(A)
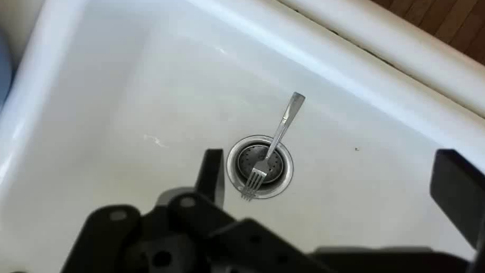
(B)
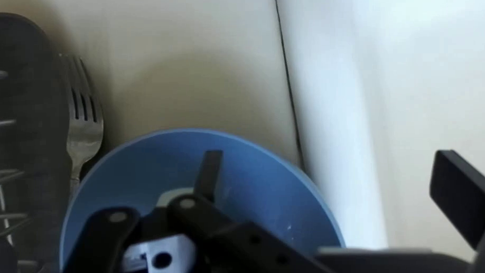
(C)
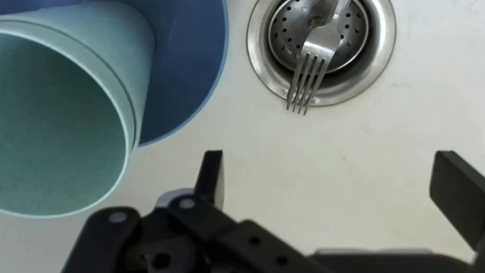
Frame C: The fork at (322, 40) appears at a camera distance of 293mm.
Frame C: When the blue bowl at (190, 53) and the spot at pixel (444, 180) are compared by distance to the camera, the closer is the spot at pixel (444, 180).
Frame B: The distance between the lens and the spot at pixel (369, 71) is 399mm.
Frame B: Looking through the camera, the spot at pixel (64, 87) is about 268mm away.
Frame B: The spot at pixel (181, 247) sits 116mm from the camera.
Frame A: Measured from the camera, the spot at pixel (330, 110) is 601mm away.
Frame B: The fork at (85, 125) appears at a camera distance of 273mm.
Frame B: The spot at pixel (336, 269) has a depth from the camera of 89mm.
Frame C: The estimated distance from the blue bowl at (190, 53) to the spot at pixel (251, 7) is 59mm.
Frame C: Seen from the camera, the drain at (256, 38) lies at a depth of 297mm.
